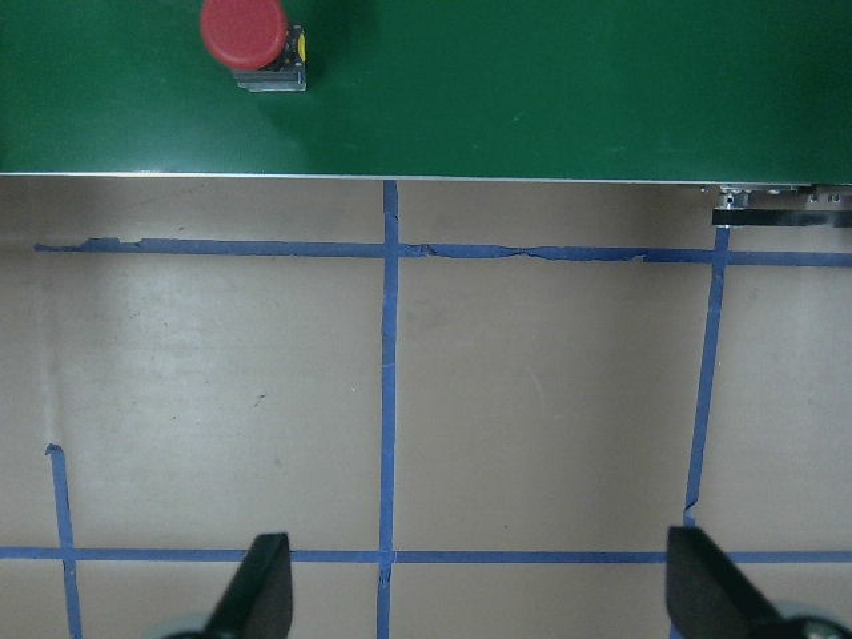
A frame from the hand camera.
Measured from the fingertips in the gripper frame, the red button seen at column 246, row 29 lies 4 in left, 7 in up and 6 in forward.
